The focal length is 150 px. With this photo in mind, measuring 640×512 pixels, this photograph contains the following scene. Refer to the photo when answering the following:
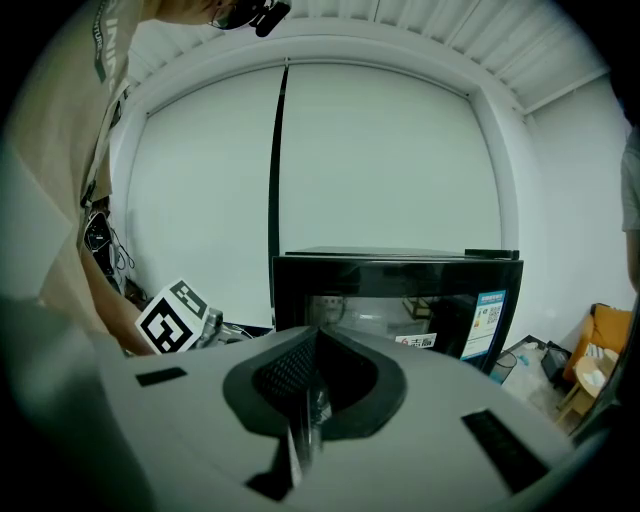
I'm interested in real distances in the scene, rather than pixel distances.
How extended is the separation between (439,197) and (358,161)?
0.584 metres

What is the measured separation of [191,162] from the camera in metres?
0.798

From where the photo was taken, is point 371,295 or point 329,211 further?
point 329,211

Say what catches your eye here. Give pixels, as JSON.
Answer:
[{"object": "blue label", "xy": [486, 321]}, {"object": "glass door", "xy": [400, 299]}]

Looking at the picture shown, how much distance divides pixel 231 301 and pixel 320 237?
71.3 cm

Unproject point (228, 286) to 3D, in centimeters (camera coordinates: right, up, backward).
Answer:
(-59.8, -22.2, -86.9)

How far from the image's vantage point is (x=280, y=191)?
860 mm

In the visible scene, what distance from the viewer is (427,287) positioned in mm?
156

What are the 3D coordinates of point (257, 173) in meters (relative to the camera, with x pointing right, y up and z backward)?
(-0.385, 0.475, -0.811)

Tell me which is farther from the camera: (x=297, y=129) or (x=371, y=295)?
(x=297, y=129)

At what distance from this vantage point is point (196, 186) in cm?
81.4

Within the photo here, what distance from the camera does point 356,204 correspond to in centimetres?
84.7

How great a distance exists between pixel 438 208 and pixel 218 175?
4.757 ft

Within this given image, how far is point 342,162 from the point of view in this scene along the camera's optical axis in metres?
0.827

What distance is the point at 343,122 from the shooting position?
0.798 meters

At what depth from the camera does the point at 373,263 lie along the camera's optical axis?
15.9cm

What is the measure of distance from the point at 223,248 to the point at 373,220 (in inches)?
36.76
